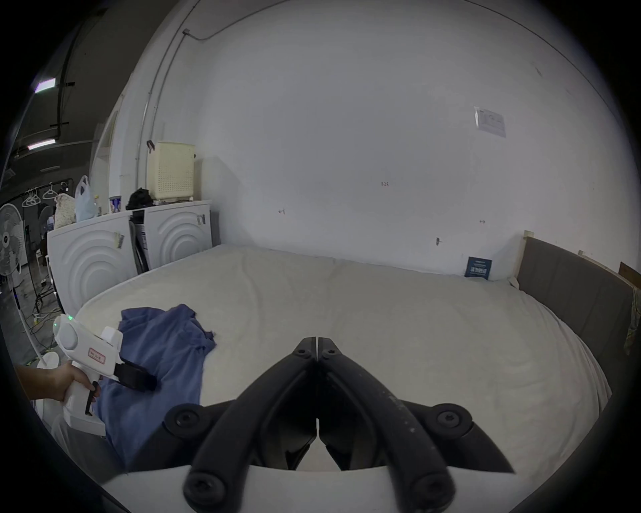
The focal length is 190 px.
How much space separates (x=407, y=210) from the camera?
0.958 metres

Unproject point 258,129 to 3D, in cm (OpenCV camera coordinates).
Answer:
(-44.8, -91.4, 111.2)

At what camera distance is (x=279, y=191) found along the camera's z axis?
3.875 ft

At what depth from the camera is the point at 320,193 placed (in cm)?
109.8

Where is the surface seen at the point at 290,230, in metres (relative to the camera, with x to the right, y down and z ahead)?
(-0.201, -0.174, 1.226)

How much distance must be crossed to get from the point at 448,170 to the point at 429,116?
1.096 feet

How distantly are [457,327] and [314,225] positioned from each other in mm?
934

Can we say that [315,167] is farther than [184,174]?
No

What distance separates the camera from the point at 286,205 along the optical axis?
46.93 inches

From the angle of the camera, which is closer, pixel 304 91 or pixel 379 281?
pixel 379 281

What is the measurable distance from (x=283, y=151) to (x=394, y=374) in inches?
50.35

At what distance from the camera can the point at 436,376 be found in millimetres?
311

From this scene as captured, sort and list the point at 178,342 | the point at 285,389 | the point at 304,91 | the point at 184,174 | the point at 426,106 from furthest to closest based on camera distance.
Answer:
the point at 184,174, the point at 304,91, the point at 426,106, the point at 178,342, the point at 285,389

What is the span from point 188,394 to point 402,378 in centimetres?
43.2

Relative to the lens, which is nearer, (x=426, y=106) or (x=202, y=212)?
(x=426, y=106)

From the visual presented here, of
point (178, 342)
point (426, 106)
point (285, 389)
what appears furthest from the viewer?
point (426, 106)

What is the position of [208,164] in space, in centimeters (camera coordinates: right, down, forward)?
(-97.4, -80.8, 133.5)

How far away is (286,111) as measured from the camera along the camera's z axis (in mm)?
1015

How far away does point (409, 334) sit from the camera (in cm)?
45.6

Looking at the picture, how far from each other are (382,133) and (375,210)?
451mm

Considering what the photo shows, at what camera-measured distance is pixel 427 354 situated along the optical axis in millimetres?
378

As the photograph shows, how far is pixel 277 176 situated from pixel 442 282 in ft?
3.802

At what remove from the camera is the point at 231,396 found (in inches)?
10.36
